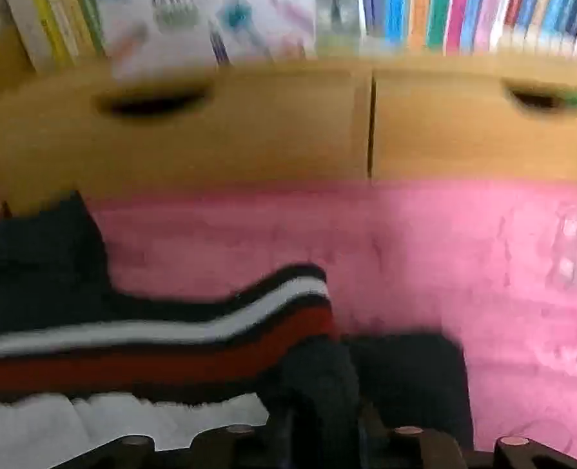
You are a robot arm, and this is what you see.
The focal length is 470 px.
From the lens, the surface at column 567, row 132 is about 0.268 m away.
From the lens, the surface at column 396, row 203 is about 0.296 m away.
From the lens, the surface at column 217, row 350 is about 0.186 m away.
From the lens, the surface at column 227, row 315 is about 0.195 m away.
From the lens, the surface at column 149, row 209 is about 0.302 m away.
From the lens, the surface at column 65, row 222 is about 0.237 m away.
